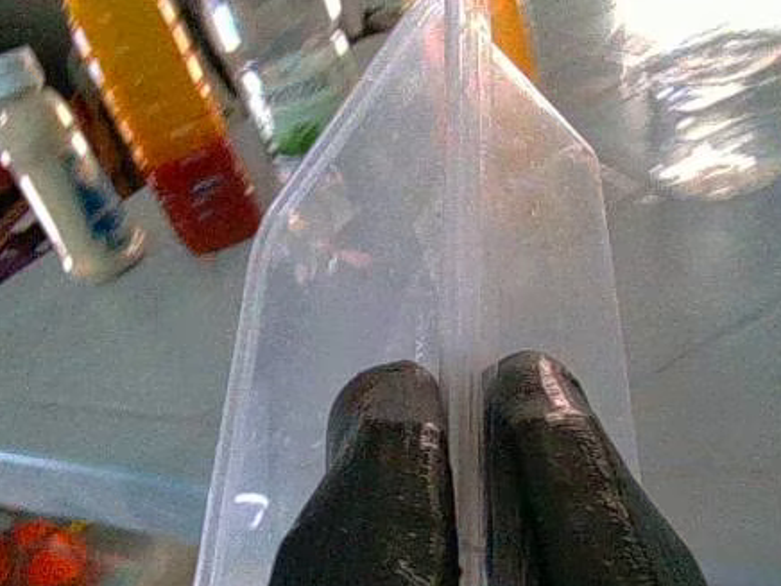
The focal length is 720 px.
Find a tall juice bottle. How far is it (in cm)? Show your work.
Location: (133, 40)
Opposite edges: (103, 95), (195, 51)
Apparent size = sqrt((195 - 103)^2 + (95 - 51)^2) = 102 px
Real size: about 5.6 cm
Distance from the camera = focal length * real size / apparent size = 720 * 5.6 / 102 = 39.5 cm
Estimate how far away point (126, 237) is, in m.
0.464
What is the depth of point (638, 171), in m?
0.333
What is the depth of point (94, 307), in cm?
43.3
